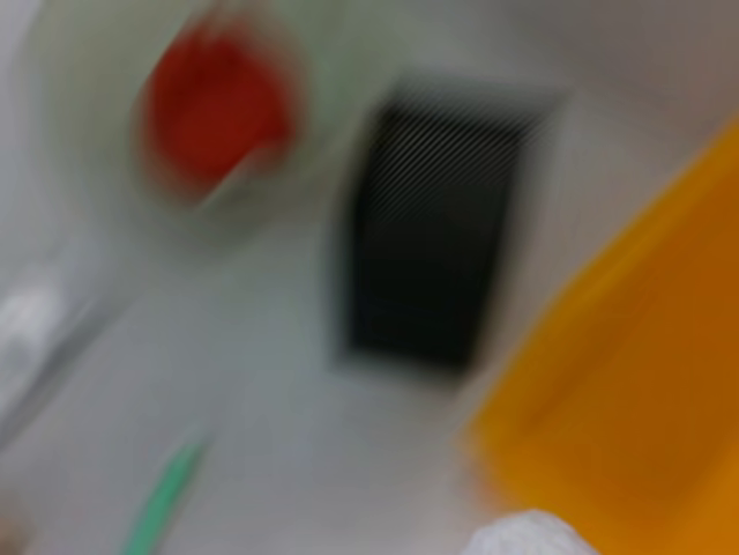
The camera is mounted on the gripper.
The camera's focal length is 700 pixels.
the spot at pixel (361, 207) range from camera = 13.0 inches
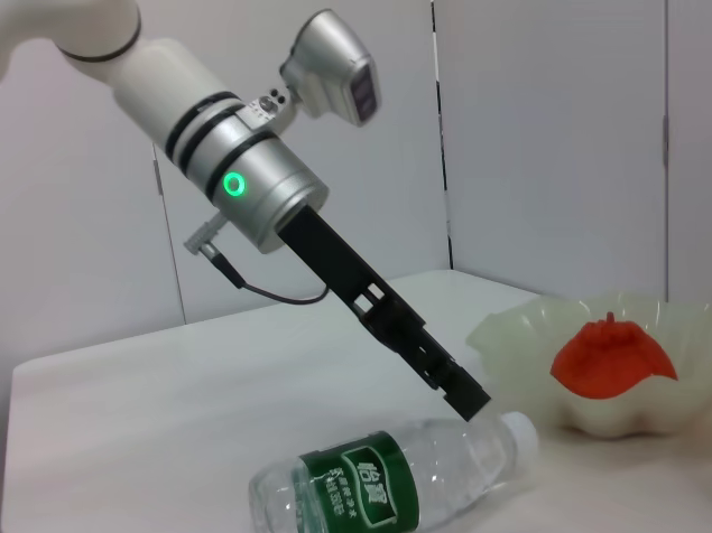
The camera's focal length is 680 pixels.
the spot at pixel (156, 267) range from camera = 34.0 inches
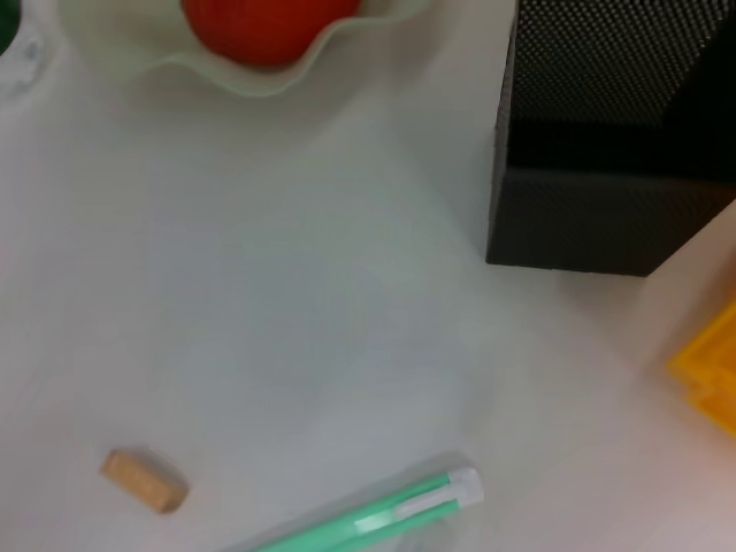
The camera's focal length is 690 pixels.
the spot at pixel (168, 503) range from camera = 11.2 inches
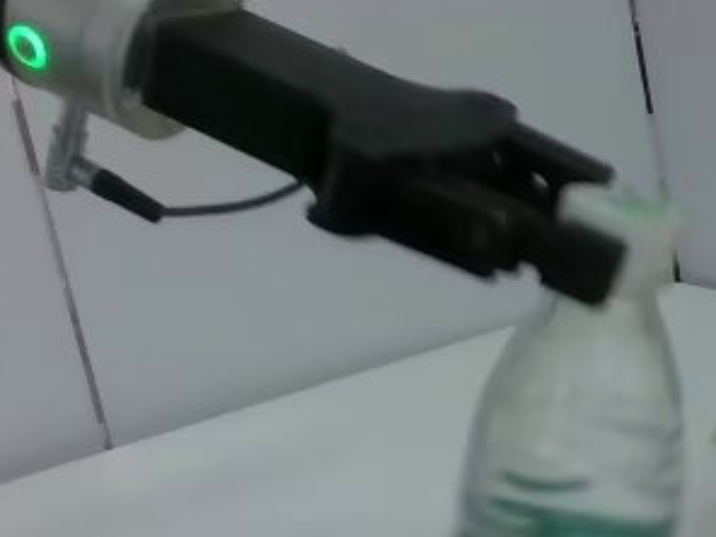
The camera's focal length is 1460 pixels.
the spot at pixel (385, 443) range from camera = 31.1 inches
